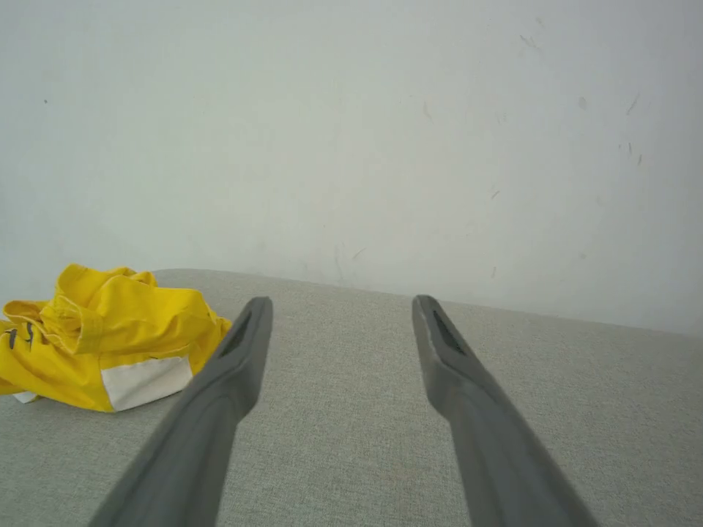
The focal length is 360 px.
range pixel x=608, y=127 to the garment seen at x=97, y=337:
24 in
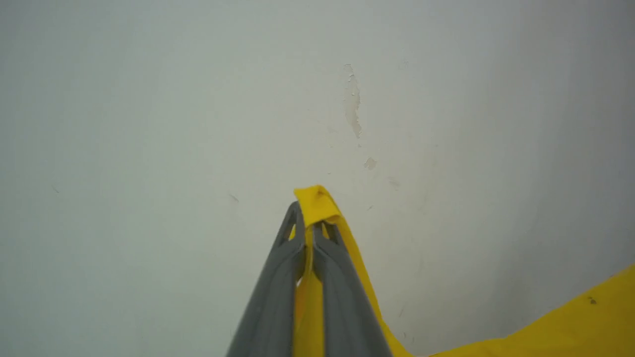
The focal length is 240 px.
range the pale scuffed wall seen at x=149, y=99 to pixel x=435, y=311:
19 in
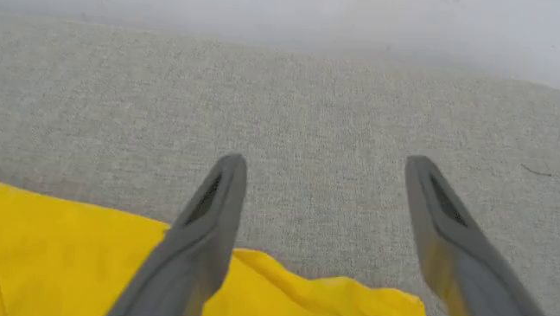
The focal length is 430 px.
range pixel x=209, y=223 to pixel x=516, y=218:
8 in
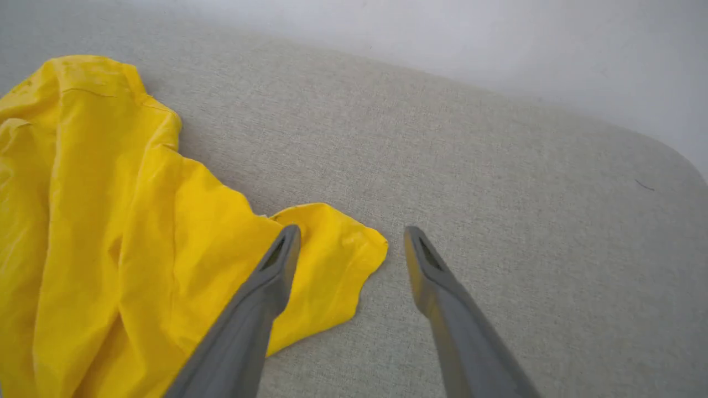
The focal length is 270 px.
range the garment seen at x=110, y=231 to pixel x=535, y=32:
19 in
